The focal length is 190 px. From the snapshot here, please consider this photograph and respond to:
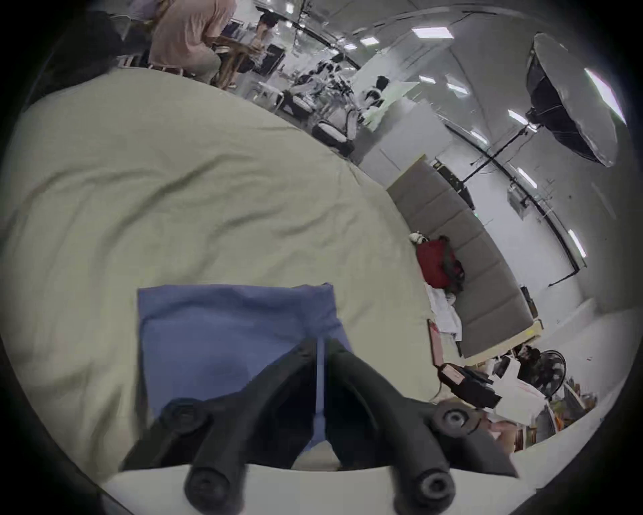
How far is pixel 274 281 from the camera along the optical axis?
245 mm

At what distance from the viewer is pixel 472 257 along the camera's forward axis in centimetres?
70.2

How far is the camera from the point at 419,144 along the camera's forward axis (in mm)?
2607

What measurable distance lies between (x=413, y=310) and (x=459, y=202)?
70.3 centimetres

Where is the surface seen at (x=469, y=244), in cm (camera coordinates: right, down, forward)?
(69.2, -6.2, 72.5)

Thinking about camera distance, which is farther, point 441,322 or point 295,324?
point 441,322

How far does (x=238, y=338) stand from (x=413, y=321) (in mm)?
441

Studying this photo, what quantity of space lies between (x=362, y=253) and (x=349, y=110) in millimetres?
2928

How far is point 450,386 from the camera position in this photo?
0.228 metres

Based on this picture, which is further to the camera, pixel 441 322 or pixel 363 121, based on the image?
pixel 363 121

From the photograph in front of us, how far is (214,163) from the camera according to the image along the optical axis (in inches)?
11.11

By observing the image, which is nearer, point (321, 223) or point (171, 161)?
point (171, 161)

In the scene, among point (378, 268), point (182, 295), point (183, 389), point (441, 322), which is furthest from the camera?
point (441, 322)

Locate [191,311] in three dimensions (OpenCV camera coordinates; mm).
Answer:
(-126, 51, 151)

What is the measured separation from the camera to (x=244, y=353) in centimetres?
16.2

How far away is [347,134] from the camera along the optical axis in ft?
8.488

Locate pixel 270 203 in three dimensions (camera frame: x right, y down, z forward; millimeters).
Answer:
(-93, -99, 328)

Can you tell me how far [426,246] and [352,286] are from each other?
0.623 meters

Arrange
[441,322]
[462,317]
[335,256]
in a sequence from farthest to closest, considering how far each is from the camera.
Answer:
1. [462,317]
2. [441,322]
3. [335,256]

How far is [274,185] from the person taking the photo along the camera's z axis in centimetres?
36.8

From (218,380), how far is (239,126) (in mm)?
580

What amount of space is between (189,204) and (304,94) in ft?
12.527

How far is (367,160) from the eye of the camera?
292.1 centimetres
